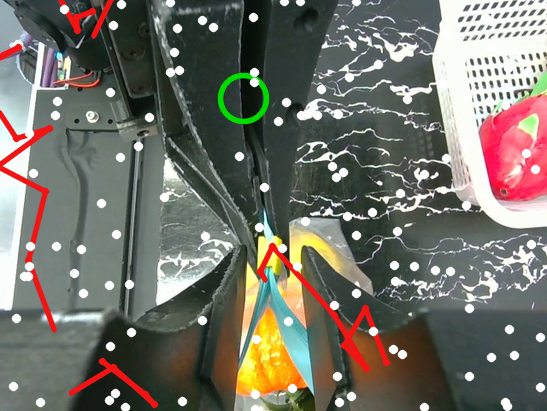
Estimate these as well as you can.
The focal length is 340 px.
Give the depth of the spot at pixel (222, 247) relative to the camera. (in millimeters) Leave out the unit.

386

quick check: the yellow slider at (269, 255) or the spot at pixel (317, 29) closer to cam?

spot at pixel (317, 29)

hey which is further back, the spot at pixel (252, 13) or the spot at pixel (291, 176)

spot at pixel (291, 176)

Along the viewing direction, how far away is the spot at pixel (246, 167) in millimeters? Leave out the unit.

122

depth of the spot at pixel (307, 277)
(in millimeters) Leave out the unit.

128

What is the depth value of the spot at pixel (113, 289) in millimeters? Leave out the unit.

377

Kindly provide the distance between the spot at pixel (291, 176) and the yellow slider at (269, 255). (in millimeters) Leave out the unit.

32

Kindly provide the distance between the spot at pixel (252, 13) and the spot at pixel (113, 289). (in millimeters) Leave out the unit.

364

